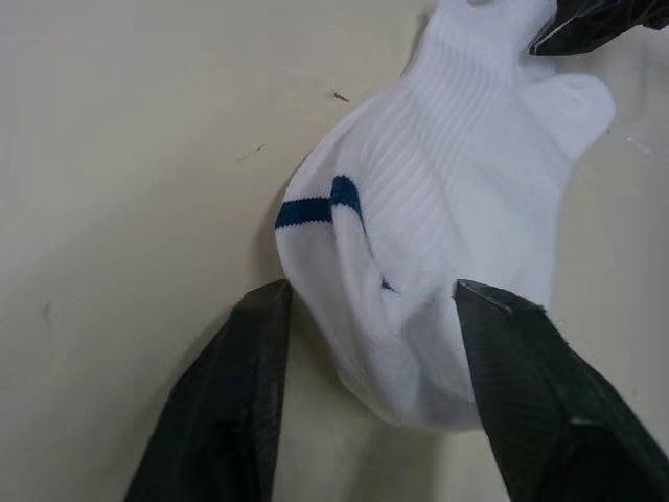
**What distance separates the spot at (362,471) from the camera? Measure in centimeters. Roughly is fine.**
10 centimeters.

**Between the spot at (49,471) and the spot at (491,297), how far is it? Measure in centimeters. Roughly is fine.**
9 centimeters.

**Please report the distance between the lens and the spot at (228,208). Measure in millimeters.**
113 millimeters.

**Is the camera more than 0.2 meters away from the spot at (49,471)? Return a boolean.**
False

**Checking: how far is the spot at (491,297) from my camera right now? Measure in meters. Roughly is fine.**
0.08 meters.

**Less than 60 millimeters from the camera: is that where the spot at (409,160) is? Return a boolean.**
False

